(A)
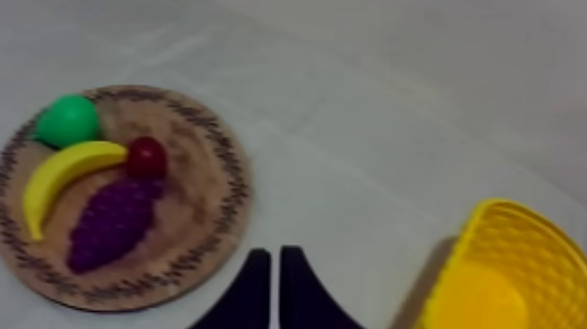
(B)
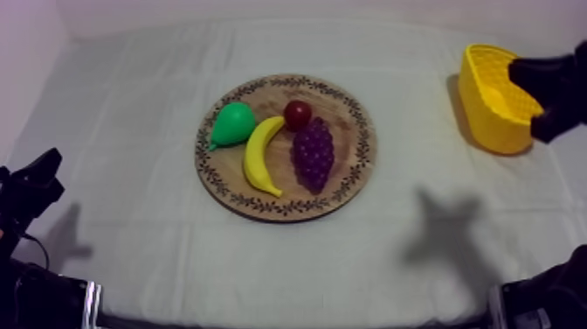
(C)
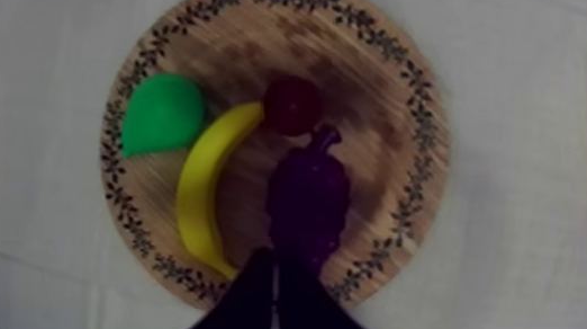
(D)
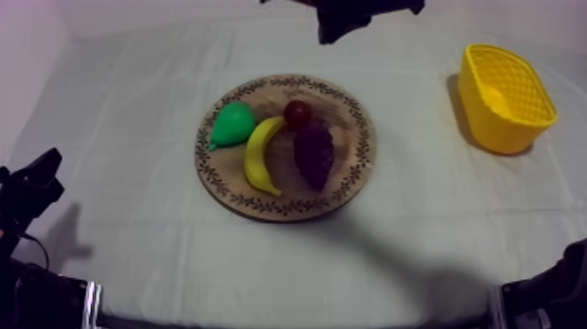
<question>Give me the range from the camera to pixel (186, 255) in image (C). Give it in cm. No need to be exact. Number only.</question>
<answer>37</answer>
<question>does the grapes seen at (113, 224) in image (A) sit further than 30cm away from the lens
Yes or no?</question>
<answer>yes</answer>
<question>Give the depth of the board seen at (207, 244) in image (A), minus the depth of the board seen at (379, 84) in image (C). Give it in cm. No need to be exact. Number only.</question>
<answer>7</answer>
